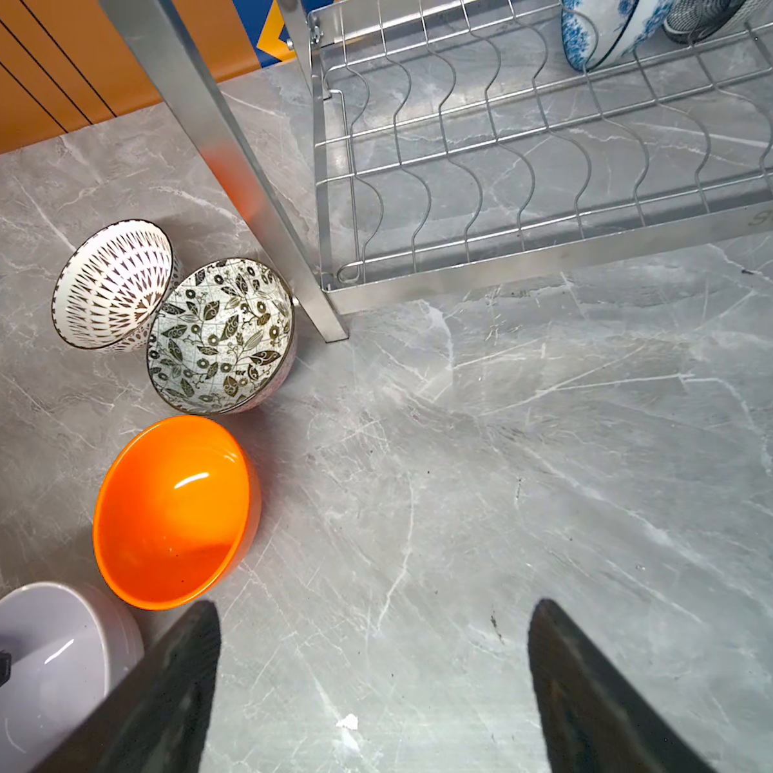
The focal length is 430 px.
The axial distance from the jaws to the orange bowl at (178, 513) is 18 centimetres.
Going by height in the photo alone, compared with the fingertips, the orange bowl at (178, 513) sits higher.
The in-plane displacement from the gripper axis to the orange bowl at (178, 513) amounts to 14 centimetres to the left and 13 centimetres down.
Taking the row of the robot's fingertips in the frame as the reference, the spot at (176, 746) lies below it.
